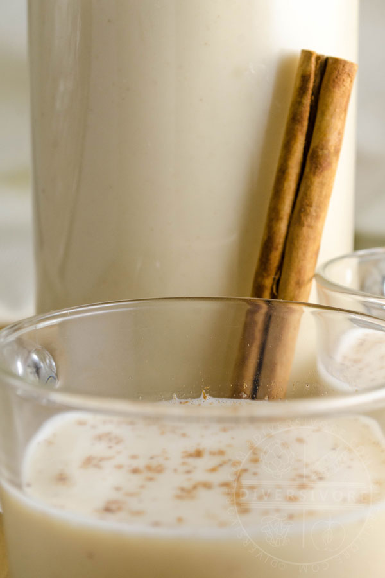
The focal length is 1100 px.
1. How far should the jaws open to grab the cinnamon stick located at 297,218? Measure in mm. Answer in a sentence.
The cinnamon stick located at 297,218 has a width of 13 millimeters.
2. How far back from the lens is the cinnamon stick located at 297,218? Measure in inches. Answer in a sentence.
The cinnamon stick located at 297,218 sits 9.9 inches from the camera.
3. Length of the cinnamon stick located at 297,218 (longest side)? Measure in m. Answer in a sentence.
The maximum extent of the cinnamon stick located at 297,218 is roughly 0.078 meters.
